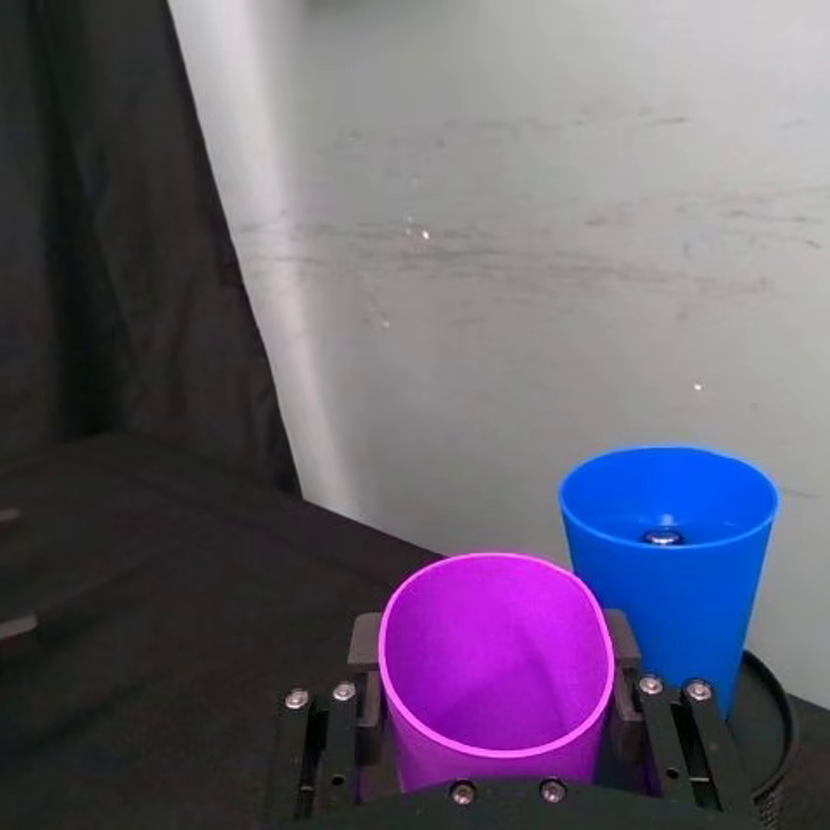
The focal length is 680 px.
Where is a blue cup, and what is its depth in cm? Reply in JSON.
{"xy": [668, 523], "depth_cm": 23.6}
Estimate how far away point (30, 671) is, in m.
0.428
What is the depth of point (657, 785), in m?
0.122
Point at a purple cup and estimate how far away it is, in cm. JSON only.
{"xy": [495, 647], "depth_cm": 17.1}
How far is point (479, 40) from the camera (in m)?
0.660
